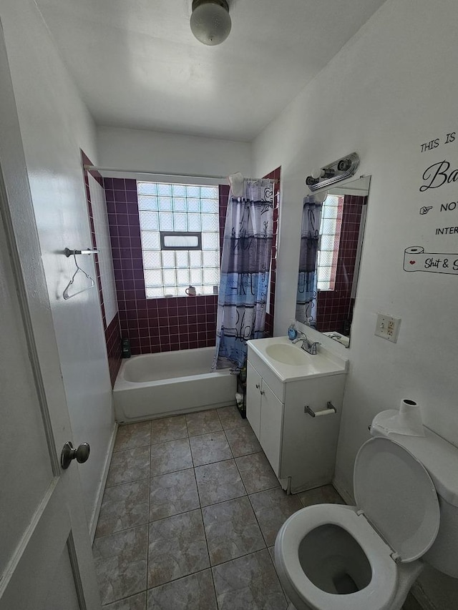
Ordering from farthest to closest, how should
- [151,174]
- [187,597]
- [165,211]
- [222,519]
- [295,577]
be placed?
[165,211] → [151,174] → [222,519] → [187,597] → [295,577]

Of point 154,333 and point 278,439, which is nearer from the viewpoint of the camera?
point 278,439

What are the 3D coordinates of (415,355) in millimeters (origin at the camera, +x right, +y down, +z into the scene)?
(832, 227, 1109)

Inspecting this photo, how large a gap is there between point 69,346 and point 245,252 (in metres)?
1.60

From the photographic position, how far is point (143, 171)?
2223 millimetres

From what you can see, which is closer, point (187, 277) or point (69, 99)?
point (69, 99)

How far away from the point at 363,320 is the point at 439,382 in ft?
1.46

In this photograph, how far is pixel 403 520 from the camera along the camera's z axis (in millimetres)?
941

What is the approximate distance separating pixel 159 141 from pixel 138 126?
0.21 metres

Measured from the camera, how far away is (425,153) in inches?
40.1

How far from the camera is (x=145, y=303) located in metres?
2.83

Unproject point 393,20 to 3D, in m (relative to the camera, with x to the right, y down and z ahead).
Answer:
(0.72, -1.26, 1.10)

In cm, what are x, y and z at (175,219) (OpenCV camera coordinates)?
(-60, -96, 279)

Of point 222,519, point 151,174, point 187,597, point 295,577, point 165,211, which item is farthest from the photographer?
point 165,211

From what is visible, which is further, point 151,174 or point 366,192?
point 151,174

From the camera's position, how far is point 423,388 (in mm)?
1086

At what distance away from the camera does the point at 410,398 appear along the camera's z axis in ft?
3.76

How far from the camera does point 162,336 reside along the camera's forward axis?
9.68ft

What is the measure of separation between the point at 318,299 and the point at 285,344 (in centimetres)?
43

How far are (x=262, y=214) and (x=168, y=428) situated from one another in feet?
6.97

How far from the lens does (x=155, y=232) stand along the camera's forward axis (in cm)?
275

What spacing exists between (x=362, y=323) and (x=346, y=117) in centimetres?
117

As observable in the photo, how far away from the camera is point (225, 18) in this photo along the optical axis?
3.59 ft
